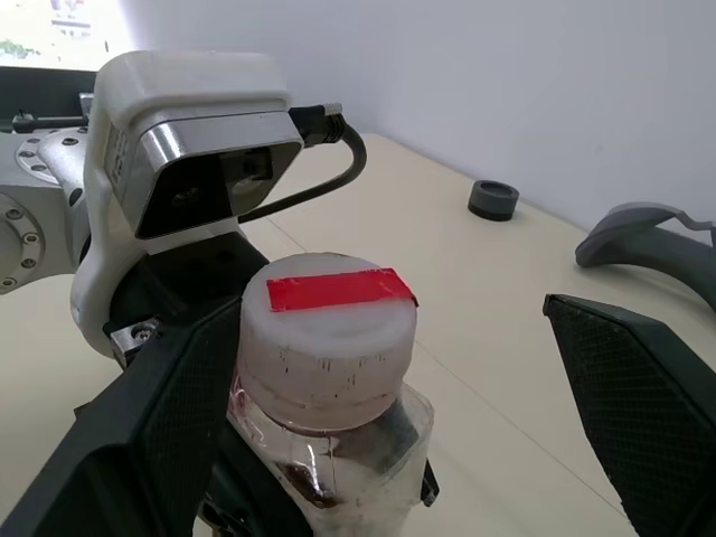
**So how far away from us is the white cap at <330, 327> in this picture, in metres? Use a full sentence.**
The z-distance from the camera to the white cap at <330, 327> is 0.095 metres.

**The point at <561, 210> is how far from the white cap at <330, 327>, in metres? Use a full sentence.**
As the crow flies, the white cap at <330, 327> to the point at <561, 210> is 0.618 metres.

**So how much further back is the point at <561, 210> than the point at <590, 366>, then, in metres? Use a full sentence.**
How much farther the point at <561, 210> is than the point at <590, 366> from the camera: 0.543 metres.

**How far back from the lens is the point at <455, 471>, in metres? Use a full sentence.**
The z-distance from the camera to the point at <455, 471> is 0.261 metres.

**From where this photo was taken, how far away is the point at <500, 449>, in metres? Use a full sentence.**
The camera sees the point at <500, 449> at a depth of 0.279 metres.

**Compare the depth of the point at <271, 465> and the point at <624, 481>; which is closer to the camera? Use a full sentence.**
Depth-wise, of the point at <271, 465> and the point at <624, 481>, the nearer is the point at <624, 481>.

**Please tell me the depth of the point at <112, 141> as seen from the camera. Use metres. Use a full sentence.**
The point at <112, 141> appears at a camera distance of 0.105 metres.

